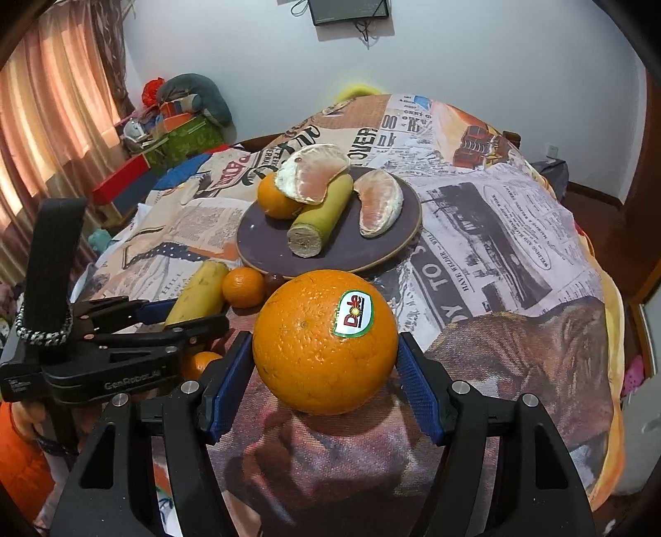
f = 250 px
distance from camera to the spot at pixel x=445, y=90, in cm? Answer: Around 100.8 cm
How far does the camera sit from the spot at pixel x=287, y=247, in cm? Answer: Around 25.1 cm
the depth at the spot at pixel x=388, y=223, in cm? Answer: Around 23.1 cm
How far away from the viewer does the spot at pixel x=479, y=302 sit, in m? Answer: Around 0.168 m
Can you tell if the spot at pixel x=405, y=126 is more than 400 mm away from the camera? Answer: Yes
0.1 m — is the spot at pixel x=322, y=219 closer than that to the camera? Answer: No
